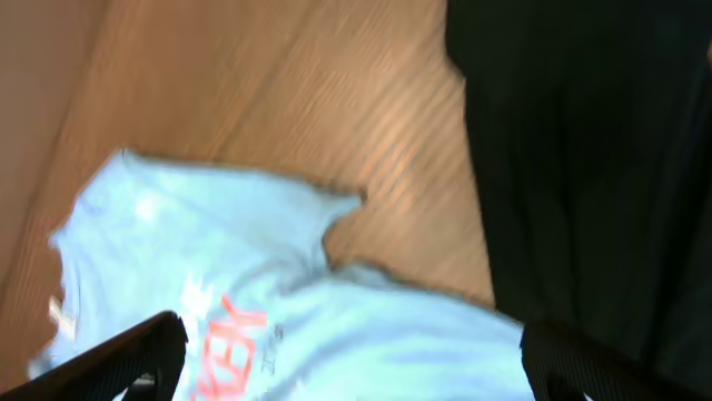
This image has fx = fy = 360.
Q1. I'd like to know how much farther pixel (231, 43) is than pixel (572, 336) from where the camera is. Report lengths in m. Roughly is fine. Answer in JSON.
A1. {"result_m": 0.22}

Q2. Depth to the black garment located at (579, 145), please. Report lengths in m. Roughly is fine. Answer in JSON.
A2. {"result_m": 0.23}

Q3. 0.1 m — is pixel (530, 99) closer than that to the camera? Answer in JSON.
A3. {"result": false}

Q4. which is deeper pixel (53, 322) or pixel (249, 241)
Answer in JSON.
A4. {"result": "pixel (53, 322)"}

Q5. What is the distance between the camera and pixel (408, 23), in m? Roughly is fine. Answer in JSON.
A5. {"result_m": 0.25}

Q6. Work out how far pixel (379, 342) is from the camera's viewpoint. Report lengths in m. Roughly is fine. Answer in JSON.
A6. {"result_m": 0.31}

